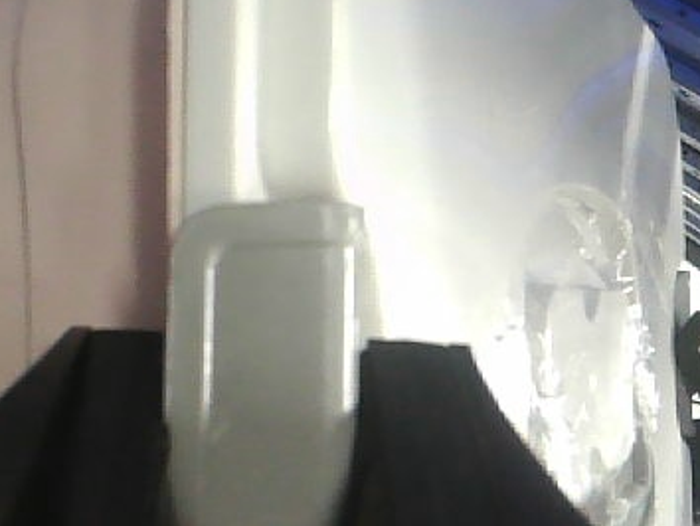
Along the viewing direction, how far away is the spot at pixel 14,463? 8.0cm
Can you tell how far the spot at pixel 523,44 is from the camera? 18.9cm
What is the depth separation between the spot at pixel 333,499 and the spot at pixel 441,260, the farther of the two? 6.2cm
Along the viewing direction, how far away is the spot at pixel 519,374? 18.0cm
